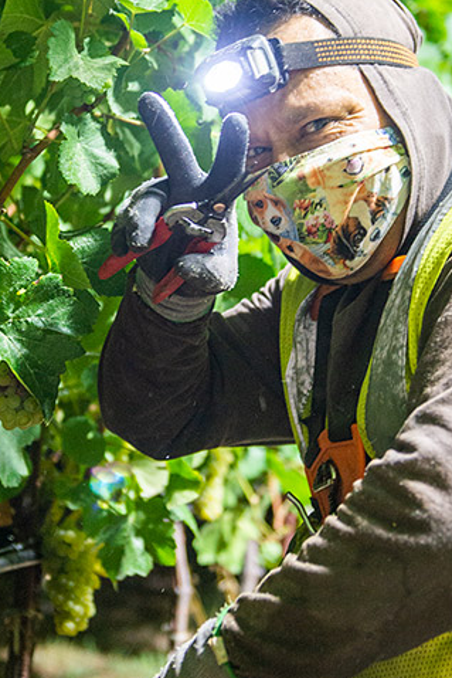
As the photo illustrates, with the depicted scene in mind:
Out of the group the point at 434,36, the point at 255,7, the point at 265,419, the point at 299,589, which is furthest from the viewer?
the point at 434,36

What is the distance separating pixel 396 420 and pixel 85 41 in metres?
0.61

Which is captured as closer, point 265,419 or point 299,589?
point 299,589

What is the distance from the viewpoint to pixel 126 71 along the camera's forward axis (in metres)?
1.50

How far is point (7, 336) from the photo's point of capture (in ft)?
4.08

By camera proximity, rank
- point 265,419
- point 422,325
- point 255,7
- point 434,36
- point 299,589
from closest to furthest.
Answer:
point 299,589 < point 422,325 < point 255,7 < point 265,419 < point 434,36

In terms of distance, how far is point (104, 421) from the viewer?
1705mm

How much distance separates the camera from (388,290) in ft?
4.62

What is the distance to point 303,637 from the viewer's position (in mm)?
1005

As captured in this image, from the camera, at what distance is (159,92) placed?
5.12ft

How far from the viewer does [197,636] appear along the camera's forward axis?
1.16 metres

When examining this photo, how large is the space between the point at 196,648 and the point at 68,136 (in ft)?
2.19

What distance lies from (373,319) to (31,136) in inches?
20.8

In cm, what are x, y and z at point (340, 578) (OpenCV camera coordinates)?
(11, 22, 99)

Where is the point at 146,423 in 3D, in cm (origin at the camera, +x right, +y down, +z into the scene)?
(-12, 13, 165)

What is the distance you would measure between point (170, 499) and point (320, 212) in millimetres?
750

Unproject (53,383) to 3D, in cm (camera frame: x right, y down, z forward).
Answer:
(-20, 5, 128)

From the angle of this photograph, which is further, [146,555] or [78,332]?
[146,555]

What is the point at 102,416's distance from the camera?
1.70 metres

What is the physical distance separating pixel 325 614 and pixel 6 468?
64 centimetres

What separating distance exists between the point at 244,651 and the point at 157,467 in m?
0.83

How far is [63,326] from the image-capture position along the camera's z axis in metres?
1.26

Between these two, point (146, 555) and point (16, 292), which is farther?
point (146, 555)
